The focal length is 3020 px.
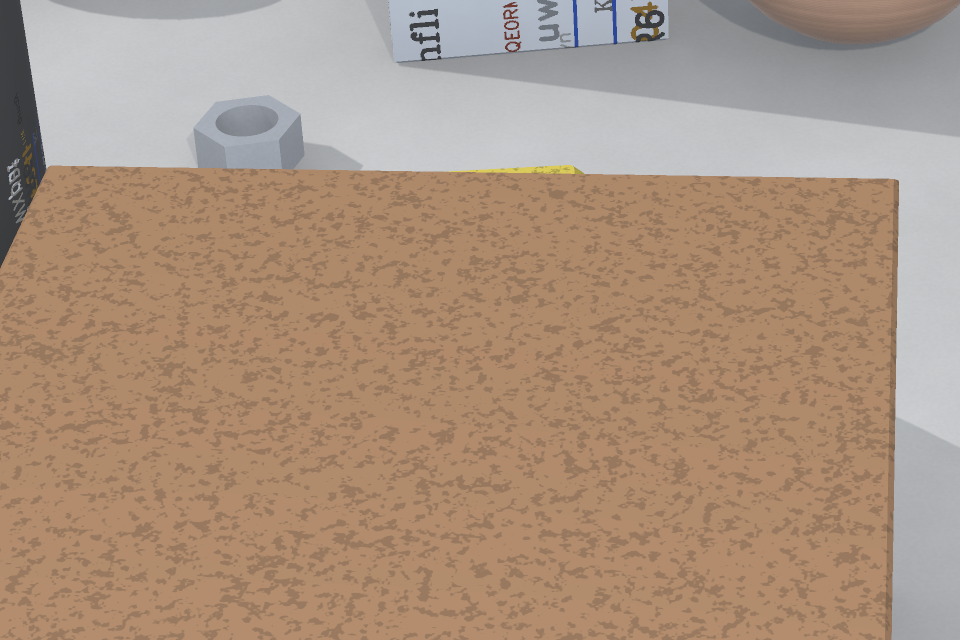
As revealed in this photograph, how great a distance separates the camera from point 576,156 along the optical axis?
24.49 inches

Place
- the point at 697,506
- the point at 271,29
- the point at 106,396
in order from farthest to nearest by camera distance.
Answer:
the point at 271,29 > the point at 106,396 > the point at 697,506

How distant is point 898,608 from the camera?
49.5 centimetres

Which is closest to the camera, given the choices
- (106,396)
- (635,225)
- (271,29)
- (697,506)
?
(697,506)

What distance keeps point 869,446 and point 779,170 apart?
219 mm

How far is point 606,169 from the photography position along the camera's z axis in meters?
0.617

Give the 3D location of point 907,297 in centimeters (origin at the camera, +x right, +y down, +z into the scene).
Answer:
(8.1, -0.4, 57.1)

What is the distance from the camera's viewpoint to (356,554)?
0.385 m

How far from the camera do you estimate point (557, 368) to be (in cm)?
41.8

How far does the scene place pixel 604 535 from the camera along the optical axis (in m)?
0.386

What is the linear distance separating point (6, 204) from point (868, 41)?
19.7 centimetres

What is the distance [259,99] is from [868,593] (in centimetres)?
28.3

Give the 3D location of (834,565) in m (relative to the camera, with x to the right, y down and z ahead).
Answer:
(0.044, 0.031, 0.378)

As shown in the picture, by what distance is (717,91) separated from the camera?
64.1cm

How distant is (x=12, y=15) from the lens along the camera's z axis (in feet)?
1.772

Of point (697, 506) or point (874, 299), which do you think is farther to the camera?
point (874, 299)

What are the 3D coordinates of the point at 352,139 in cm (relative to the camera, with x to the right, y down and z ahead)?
(-2.7, -3.8, 63.3)

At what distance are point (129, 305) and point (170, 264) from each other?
0.012 meters

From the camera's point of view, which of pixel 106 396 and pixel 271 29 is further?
pixel 271 29

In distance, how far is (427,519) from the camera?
39.1 centimetres

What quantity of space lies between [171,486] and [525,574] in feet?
0.169

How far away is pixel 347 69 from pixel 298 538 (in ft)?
0.926

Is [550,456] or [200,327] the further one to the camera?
[200,327]
